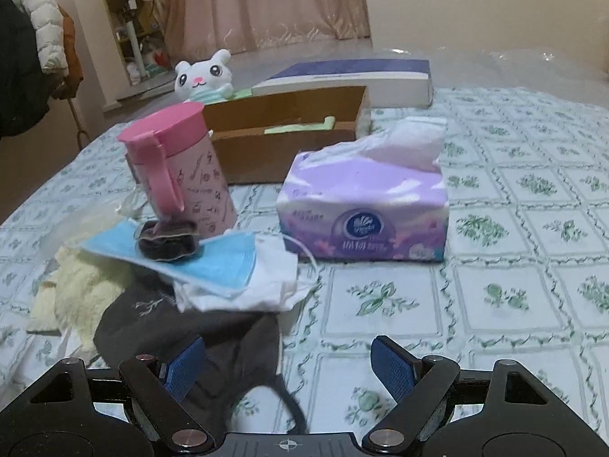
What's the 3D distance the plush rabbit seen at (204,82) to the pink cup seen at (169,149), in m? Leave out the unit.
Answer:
0.422
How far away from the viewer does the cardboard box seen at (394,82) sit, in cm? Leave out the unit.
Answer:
52.7
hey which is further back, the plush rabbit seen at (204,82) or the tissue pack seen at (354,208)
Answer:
plush rabbit
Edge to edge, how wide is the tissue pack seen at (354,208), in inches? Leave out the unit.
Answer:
3.3
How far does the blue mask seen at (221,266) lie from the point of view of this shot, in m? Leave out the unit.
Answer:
0.281
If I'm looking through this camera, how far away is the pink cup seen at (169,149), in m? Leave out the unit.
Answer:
0.278
